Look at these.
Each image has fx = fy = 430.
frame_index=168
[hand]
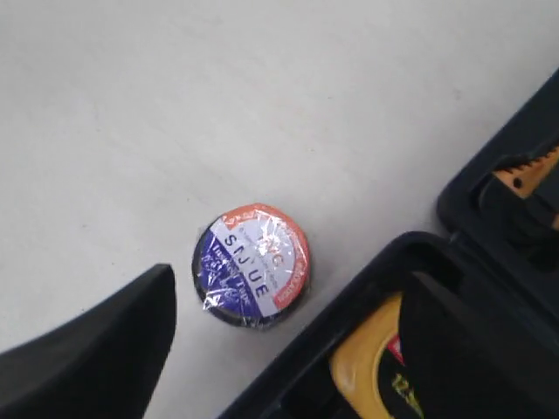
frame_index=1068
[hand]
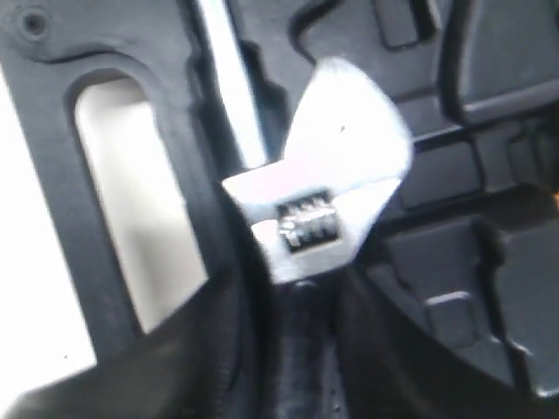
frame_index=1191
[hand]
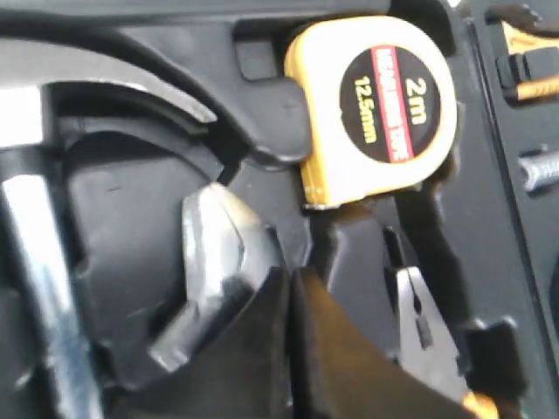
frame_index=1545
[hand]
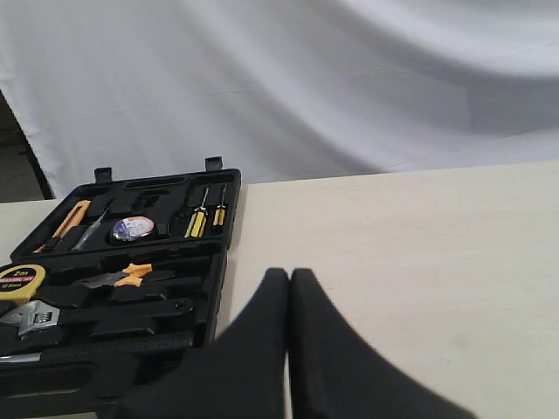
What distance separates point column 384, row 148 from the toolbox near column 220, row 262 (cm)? 56.3 cm.
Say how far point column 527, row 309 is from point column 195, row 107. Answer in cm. 75.7 cm.
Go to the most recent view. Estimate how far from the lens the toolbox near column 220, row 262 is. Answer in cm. 47.7 cm.
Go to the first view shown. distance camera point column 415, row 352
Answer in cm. 10.0 cm.
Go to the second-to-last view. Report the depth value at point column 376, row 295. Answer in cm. 14.0 cm.
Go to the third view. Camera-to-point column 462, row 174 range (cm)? 15.5 cm.
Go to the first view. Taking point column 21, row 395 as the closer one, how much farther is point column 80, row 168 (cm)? 16.4 cm.
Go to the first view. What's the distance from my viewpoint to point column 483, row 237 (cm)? 17.7 cm.
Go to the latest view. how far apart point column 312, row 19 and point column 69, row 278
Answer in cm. 62.2 cm.
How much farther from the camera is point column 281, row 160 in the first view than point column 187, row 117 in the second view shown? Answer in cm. 9.8 cm.
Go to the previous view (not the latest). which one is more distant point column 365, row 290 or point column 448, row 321 Point column 448, row 321.
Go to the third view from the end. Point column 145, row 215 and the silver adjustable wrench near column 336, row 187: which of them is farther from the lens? Point column 145, row 215.
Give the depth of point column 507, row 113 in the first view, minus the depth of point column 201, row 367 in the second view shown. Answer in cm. 13.5 cm.
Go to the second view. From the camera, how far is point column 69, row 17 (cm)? 11.4 cm.
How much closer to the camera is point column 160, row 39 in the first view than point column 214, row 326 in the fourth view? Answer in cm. 16.2 cm.
